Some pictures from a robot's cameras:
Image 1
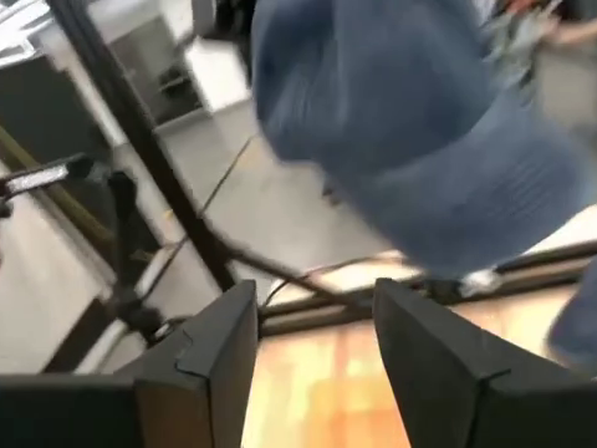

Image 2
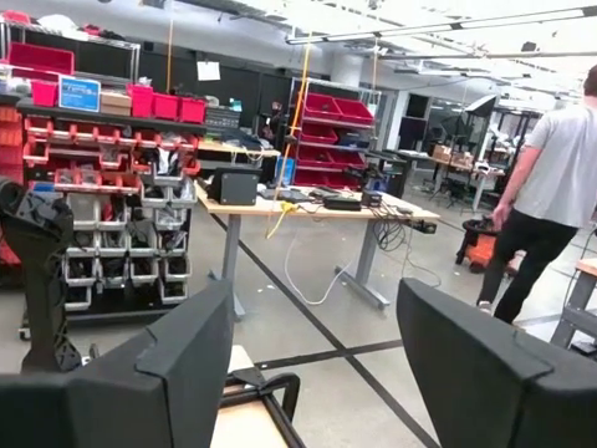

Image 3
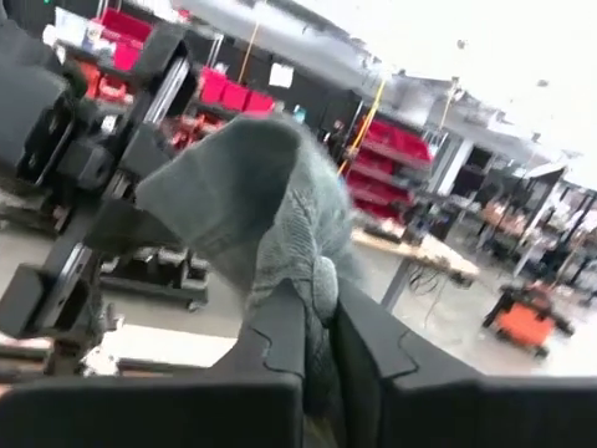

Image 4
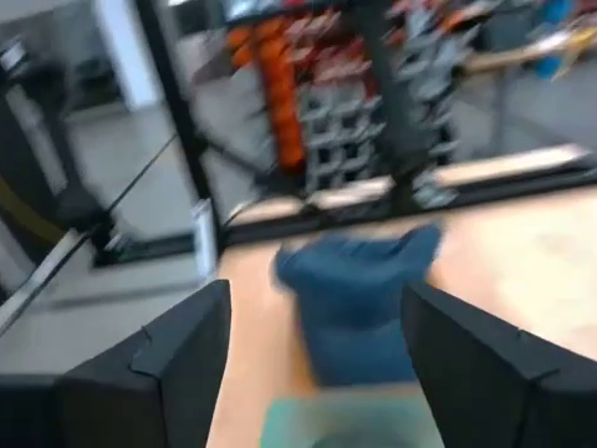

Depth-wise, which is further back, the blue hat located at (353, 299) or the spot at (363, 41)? the spot at (363, 41)
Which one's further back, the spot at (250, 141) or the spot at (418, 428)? the spot at (250, 141)
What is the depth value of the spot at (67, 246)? about 270 cm
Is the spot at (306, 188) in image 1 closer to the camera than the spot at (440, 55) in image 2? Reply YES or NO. YES
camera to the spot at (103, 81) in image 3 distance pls about 196 cm
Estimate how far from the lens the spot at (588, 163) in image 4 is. about 78 cm
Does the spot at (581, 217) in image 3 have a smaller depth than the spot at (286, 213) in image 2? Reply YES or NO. NO
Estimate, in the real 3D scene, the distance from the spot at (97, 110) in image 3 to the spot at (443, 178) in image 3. about 619 cm
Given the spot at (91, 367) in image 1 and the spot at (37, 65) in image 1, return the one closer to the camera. the spot at (91, 367) in image 1
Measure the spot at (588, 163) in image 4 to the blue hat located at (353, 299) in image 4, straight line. about 63 cm
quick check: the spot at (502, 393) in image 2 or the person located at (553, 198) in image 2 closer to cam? the spot at (502, 393) in image 2
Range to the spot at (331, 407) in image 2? about 203 cm
